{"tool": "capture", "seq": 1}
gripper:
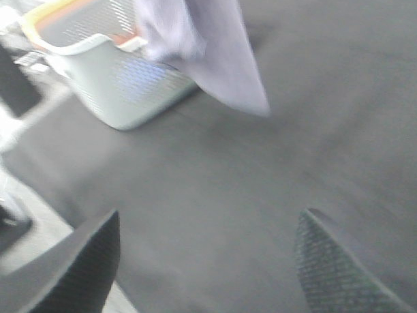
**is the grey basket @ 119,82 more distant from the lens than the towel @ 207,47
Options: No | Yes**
Yes

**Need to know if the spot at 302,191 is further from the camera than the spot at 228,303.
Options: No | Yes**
Yes

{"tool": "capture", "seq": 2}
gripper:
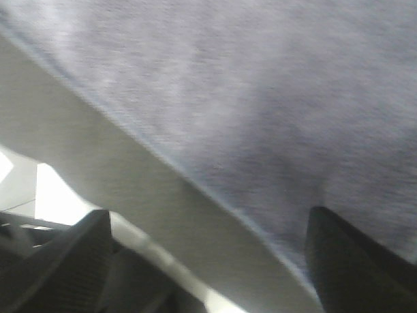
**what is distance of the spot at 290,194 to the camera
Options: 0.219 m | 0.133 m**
0.133 m

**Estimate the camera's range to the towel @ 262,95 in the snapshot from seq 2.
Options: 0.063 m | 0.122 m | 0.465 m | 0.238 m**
0.122 m

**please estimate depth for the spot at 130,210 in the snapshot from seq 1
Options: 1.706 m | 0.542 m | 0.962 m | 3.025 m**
0.542 m

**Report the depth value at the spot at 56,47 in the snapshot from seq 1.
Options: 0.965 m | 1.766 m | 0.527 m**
0.527 m

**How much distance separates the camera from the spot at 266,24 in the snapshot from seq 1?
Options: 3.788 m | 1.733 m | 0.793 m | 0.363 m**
0.793 m

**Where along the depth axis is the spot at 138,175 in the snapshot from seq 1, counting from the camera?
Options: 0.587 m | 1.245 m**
0.587 m

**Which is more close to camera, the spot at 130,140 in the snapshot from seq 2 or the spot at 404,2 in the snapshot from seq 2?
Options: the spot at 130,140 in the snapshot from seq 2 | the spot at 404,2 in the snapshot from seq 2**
the spot at 404,2 in the snapshot from seq 2

